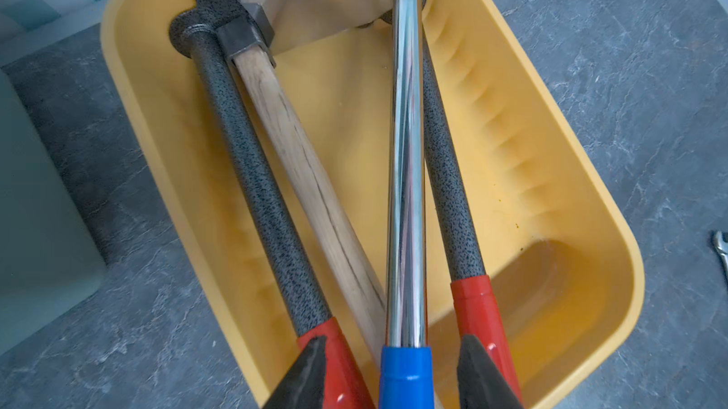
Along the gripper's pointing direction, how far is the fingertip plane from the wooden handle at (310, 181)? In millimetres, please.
122 mm
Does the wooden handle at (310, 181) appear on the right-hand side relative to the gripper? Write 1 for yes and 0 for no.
0
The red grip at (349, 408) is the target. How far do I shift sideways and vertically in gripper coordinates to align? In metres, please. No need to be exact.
left by 0.02 m, down by 0.08 m
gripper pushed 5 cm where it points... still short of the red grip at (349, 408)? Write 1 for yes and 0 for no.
0
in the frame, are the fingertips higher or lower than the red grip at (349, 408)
higher
